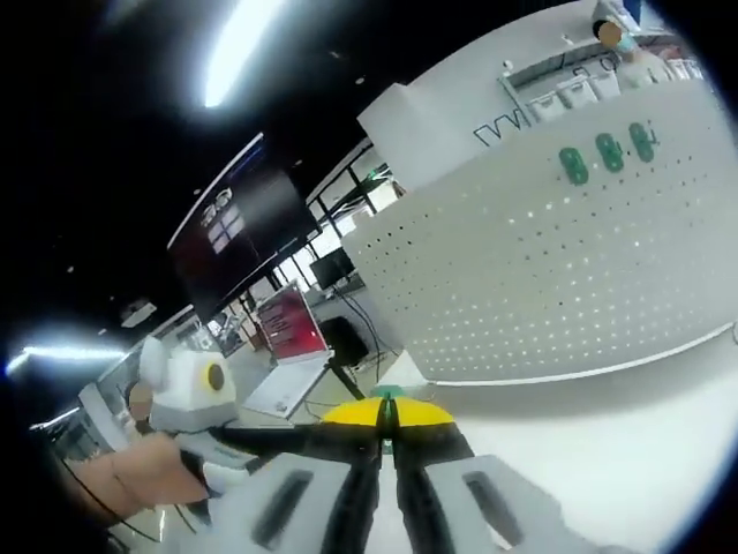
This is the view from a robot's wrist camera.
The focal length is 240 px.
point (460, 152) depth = 229.9 cm.
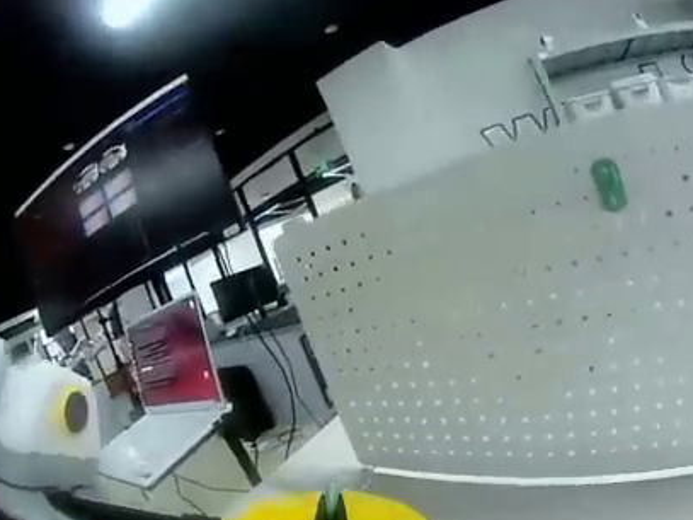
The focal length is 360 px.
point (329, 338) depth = 45.8 cm.
